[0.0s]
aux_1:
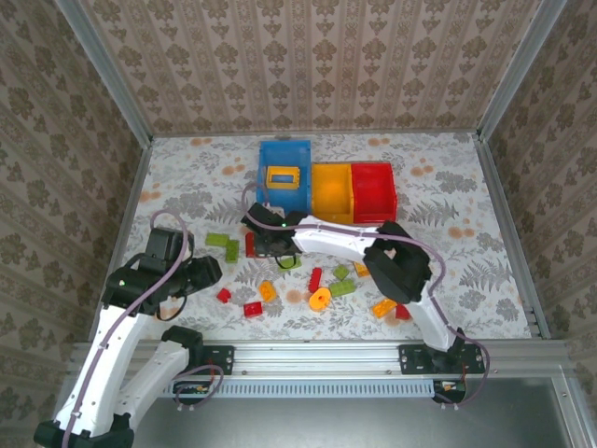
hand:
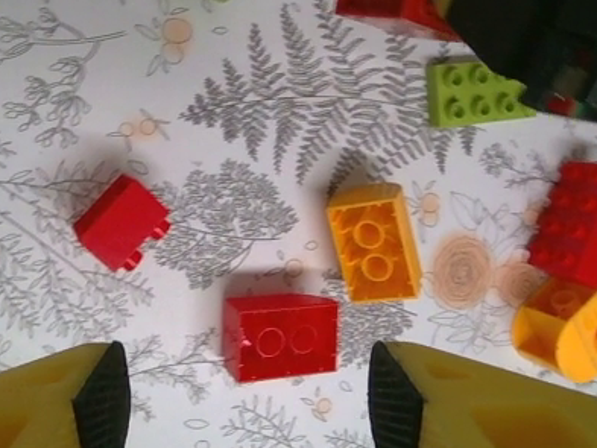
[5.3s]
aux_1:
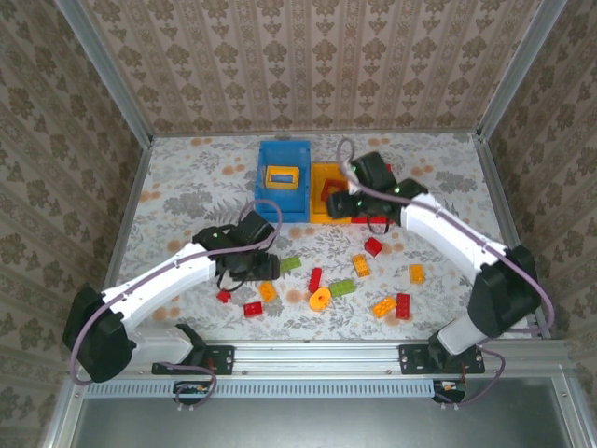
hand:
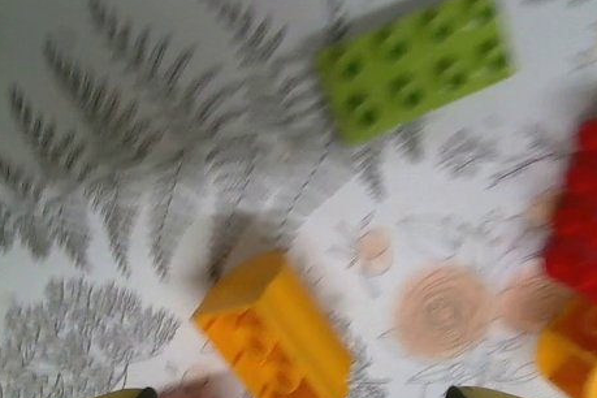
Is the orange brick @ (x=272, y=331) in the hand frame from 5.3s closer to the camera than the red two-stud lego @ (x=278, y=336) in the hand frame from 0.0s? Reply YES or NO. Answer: YES
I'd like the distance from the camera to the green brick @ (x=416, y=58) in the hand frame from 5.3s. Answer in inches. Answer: 6.4
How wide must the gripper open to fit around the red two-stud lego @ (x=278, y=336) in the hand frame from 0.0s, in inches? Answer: 1.4
